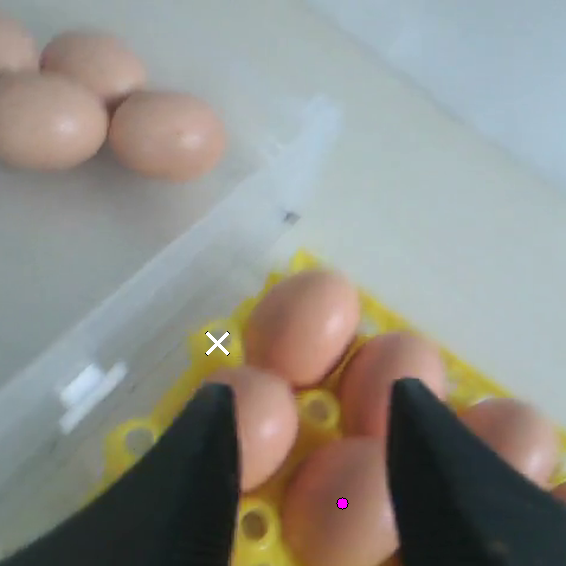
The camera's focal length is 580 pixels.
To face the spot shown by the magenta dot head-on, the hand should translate 12 millimetres right and 66 millimetres down.
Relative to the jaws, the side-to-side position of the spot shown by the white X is 35 millimetres left.
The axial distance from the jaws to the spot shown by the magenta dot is 49 millimetres.
